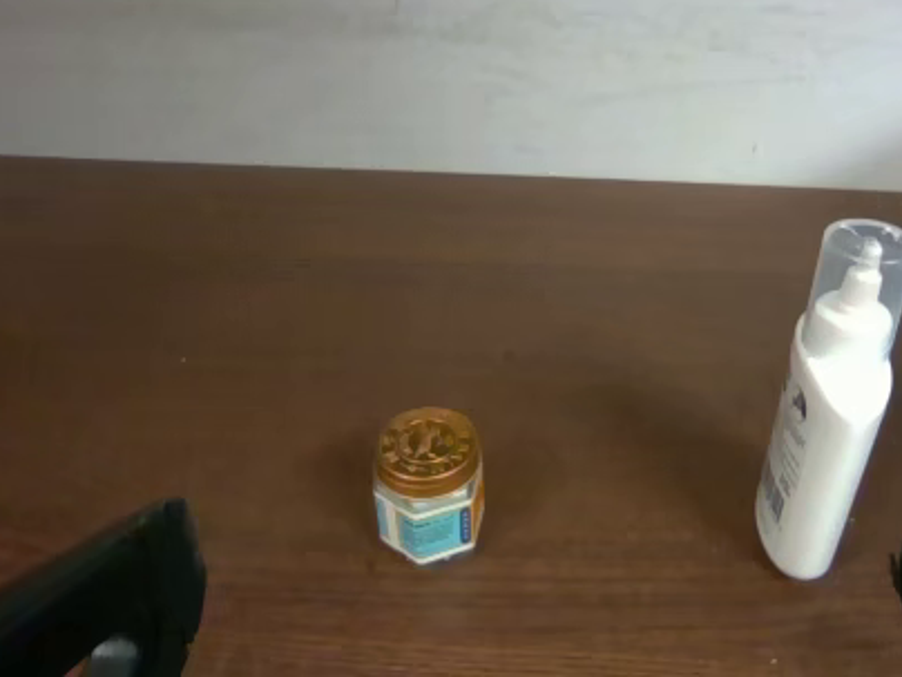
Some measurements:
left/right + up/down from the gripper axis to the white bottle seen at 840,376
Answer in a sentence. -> The sideways and vertical offset from the gripper's axis to the white bottle seen at 840,376 is 0.093m to the right and 0.062m down.
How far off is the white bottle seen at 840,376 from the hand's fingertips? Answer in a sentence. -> Measured from the fingertips, the white bottle seen at 840,376 is 0.171m away.
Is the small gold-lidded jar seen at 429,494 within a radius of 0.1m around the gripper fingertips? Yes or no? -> no
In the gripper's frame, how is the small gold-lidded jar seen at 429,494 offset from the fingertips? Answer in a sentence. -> The TCP reaches the small gold-lidded jar seen at 429,494 after a tool-frame translation of 0.047m to the left, 0.116m down and 0.133m forward.
